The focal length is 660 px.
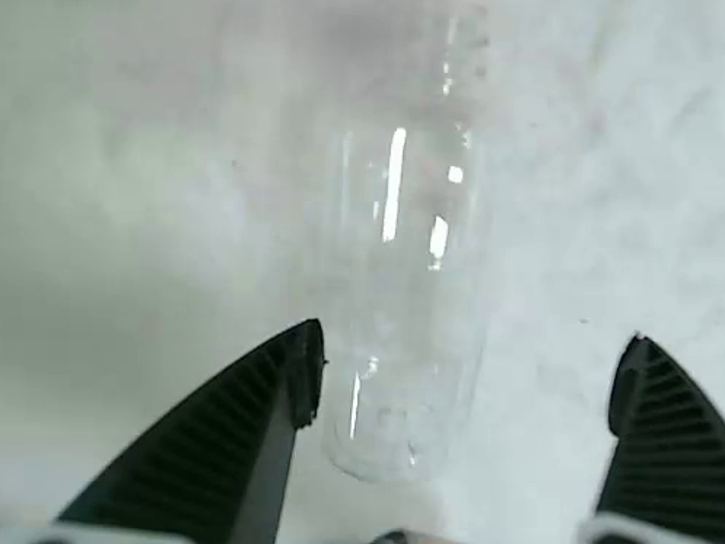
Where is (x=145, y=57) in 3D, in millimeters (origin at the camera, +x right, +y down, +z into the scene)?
(-49, -48, 147)

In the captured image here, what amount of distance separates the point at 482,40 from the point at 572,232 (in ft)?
0.18

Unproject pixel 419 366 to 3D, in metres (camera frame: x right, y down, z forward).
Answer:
(0.017, 0.028, 0.195)

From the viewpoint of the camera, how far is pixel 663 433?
9.6 centimetres

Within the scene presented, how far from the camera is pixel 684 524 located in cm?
8.0

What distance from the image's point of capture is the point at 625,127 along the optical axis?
0.15 metres

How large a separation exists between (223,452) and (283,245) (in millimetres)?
83

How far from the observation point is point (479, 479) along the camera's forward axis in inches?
8.67

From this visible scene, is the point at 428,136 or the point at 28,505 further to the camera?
the point at 28,505

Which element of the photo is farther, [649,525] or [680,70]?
[680,70]

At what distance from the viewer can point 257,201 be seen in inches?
6.52

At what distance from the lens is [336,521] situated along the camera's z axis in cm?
23.3

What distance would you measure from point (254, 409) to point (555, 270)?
100 millimetres

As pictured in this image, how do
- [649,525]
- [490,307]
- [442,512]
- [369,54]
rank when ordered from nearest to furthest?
[649,525], [369,54], [490,307], [442,512]

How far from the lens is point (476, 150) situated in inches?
6.21

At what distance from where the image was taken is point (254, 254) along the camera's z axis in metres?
0.17

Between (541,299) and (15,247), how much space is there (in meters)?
0.14

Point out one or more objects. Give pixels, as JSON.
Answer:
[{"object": "clear bottle", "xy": [401, 293]}]
